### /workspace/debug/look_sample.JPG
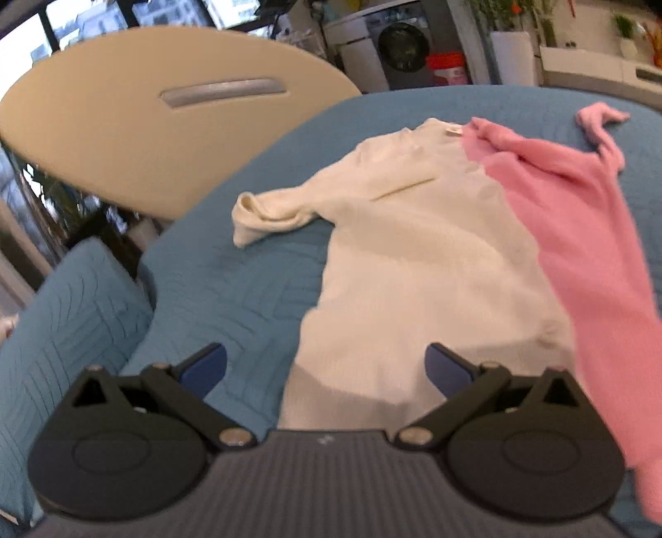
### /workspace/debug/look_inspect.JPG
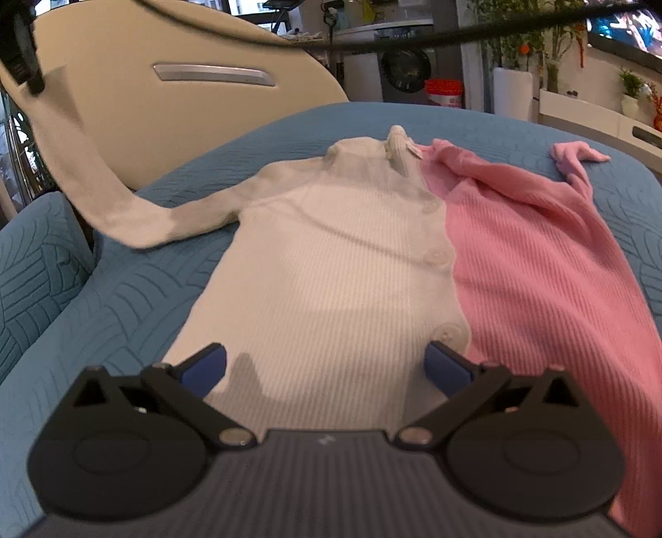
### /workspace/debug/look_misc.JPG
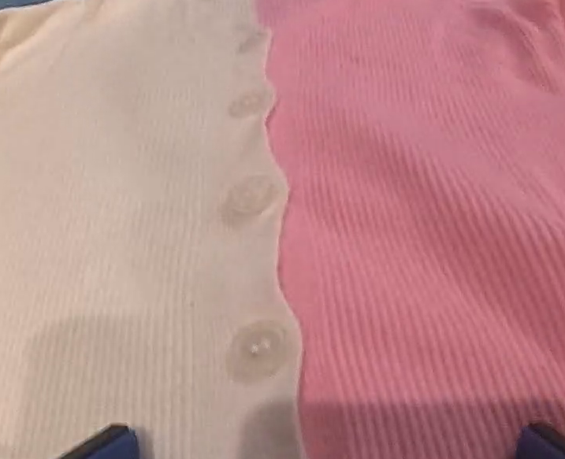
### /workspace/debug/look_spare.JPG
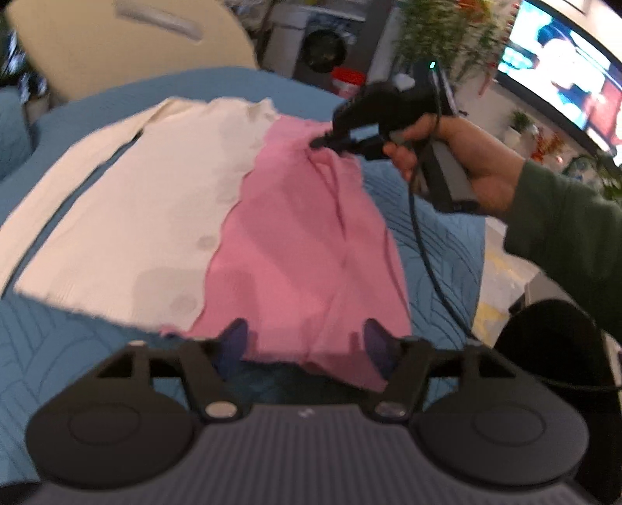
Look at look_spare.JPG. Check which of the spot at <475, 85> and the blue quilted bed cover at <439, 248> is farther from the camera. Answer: The spot at <475, 85>
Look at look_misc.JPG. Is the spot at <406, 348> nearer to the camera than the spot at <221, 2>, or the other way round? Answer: The spot at <406, 348>
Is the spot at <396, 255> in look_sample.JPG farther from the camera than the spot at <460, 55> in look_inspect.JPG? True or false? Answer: False
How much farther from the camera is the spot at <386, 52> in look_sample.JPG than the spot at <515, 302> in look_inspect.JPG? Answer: 78.0 inches
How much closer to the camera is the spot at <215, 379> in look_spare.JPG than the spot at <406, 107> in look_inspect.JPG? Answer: 23.8 inches
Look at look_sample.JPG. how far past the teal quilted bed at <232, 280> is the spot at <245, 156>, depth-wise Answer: About 19.8 inches
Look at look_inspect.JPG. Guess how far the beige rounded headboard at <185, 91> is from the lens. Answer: About 26.1 inches
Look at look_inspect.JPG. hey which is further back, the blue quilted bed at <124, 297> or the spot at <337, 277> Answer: The blue quilted bed at <124, 297>
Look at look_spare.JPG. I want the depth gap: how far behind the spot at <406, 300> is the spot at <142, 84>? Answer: About 13.0 inches
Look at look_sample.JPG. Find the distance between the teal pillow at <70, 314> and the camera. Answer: About 11.7 inches
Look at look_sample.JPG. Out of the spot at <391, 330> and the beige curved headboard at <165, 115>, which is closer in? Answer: The spot at <391, 330>
